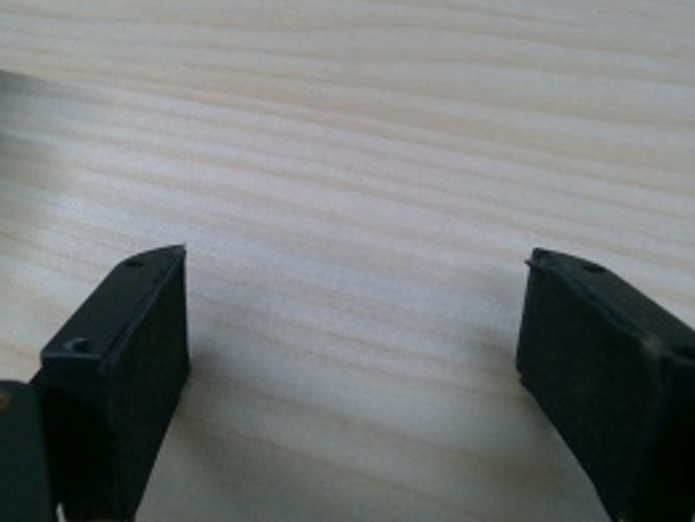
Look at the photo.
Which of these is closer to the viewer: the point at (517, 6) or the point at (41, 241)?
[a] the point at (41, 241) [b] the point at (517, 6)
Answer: [a] the point at (41, 241)
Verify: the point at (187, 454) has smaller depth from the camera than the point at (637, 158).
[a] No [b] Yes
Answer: [b] Yes
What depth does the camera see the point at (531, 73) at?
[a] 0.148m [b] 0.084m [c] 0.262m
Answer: [a] 0.148m
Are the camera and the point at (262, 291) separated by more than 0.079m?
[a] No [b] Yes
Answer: [b] Yes
